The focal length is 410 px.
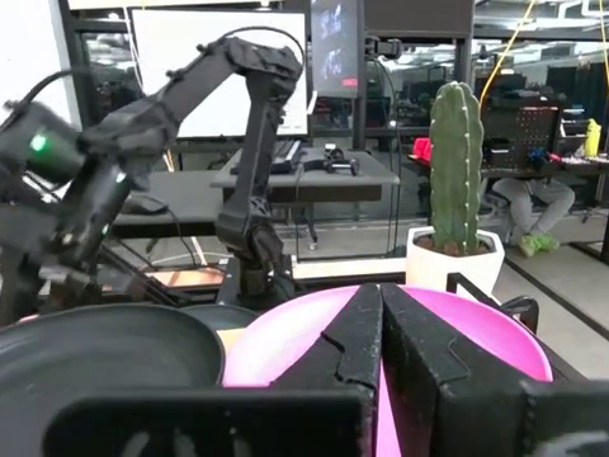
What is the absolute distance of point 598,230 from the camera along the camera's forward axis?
128.73 inches

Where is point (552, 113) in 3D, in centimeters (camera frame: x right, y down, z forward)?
(134.7, -62.4, 210.0)

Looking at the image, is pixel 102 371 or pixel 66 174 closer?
pixel 102 371

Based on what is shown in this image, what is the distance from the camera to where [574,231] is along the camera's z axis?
326.1cm

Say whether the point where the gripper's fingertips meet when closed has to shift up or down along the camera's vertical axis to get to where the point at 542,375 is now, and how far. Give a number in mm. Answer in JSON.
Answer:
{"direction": "down", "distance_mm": 65}

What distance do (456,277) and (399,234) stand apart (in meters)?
3.052

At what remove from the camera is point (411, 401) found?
0.238ft

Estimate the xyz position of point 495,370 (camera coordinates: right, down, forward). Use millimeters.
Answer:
(29, 21, 59)

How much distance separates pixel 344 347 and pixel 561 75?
166.66 inches

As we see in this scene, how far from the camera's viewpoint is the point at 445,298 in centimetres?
32.1

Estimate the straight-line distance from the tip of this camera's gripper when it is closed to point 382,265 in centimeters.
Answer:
72.5

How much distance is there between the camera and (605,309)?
2.161m

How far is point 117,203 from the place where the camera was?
0.491 m

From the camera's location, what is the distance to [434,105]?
20.11 inches

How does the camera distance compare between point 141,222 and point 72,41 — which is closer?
point 141,222

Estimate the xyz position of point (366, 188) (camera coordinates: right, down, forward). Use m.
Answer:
(0.151, -0.096, 0.985)

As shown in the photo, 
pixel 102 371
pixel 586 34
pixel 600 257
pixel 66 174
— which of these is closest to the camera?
pixel 102 371

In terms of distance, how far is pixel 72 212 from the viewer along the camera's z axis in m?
0.457

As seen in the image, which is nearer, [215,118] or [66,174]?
[66,174]

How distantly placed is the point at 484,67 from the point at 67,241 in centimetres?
368.2

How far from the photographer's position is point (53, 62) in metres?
3.219

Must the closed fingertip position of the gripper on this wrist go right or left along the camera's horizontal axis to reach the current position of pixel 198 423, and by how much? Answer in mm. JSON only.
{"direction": "left", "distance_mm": 30}

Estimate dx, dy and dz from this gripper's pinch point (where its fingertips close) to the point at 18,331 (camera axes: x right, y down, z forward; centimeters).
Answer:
(-22.0, 5.4, 19.8)

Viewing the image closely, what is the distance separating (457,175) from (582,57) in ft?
12.736

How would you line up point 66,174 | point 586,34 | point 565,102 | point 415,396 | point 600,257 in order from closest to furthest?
point 415,396
point 66,174
point 565,102
point 600,257
point 586,34

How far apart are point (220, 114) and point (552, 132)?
211.2 cm

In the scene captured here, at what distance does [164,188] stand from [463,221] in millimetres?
978
